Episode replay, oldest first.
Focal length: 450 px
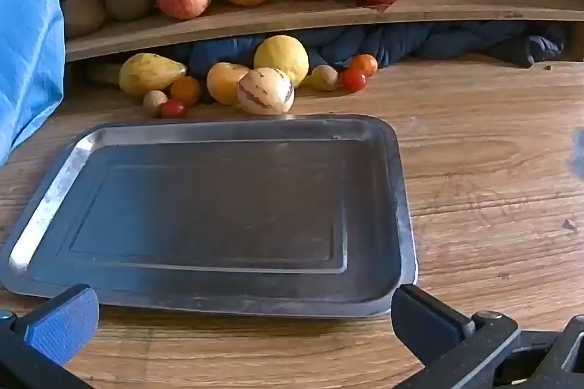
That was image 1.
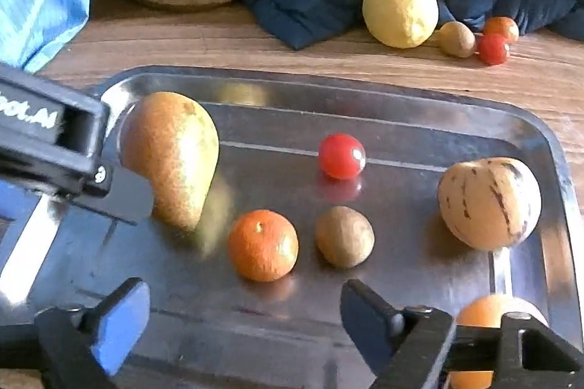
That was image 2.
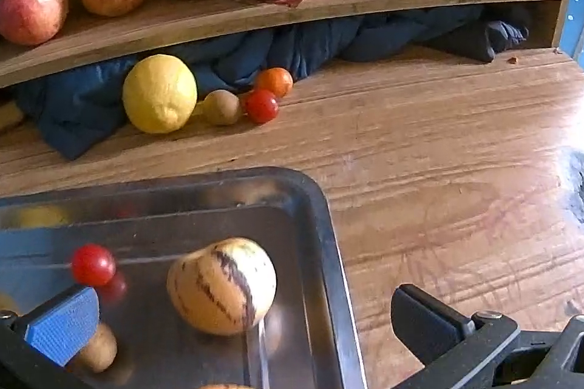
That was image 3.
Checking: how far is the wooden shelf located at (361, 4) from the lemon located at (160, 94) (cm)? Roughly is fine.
17 centimeters
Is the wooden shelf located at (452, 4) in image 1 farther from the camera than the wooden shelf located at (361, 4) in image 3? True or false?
true
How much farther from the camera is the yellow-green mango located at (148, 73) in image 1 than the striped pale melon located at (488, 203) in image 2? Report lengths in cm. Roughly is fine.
29 centimeters
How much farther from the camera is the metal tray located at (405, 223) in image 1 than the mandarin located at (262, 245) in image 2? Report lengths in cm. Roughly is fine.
10 centimeters
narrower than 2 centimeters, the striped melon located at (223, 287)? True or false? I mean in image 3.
false
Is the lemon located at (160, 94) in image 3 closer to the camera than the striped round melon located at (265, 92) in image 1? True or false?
true
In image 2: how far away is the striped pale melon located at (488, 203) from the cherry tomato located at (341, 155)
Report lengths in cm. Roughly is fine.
9 centimeters
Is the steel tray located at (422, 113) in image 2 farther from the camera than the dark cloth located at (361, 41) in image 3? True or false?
false
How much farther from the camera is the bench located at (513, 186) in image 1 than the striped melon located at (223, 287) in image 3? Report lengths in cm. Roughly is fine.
12 centimeters
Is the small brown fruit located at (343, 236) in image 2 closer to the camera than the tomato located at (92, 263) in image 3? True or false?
true
